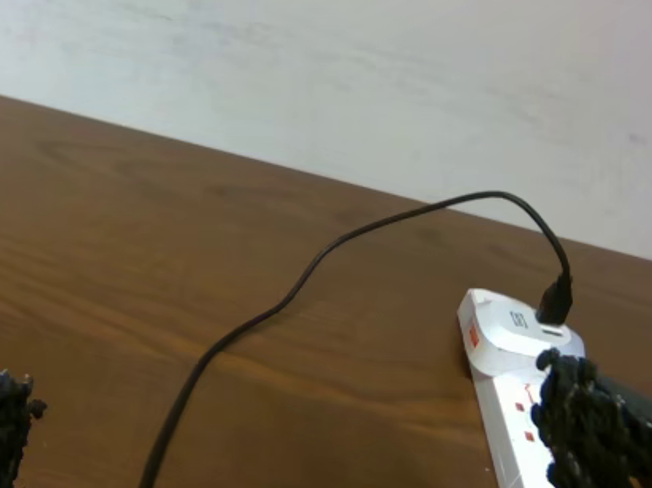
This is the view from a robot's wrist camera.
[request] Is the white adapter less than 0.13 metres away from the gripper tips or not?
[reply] no
